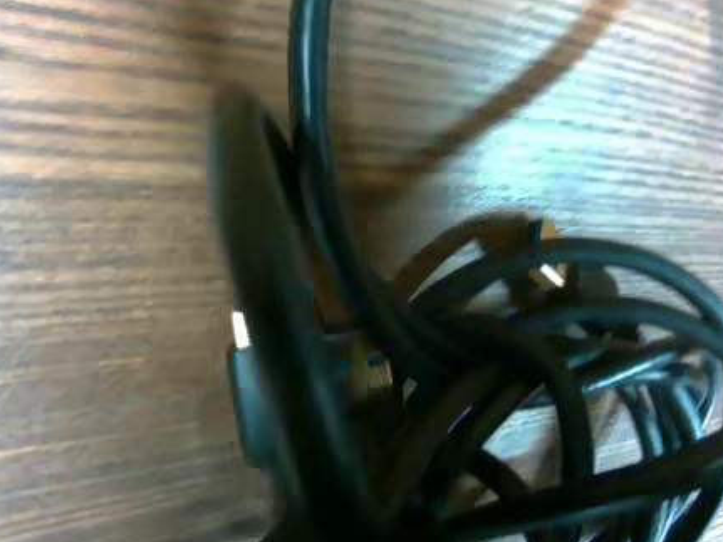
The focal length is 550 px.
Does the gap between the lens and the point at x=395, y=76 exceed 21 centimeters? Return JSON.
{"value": false}

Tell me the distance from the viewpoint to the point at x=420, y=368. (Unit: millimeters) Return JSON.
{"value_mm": 102}

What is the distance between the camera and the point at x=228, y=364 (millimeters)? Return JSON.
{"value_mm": 99}

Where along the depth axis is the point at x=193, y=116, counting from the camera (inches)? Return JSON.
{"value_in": 3.2}

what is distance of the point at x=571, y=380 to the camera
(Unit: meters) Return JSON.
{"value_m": 0.105}

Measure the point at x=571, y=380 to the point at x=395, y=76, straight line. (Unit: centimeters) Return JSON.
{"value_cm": 6.6}

